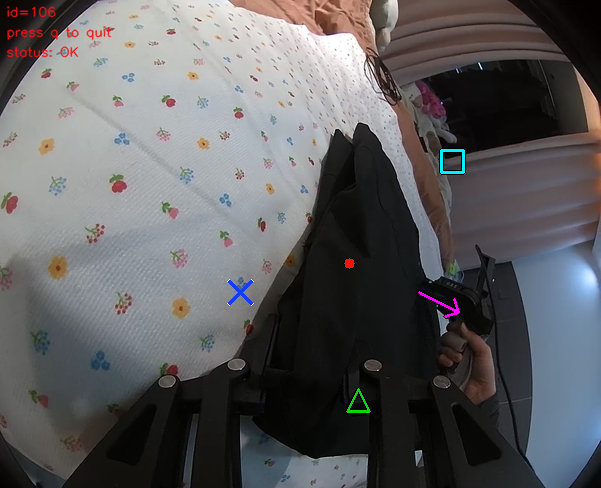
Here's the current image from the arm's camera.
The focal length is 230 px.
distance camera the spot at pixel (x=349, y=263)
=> Approximately 5.2 inches.
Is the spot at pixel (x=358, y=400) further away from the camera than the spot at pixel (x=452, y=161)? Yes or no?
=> No.
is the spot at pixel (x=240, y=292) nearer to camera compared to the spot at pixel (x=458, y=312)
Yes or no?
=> Yes.
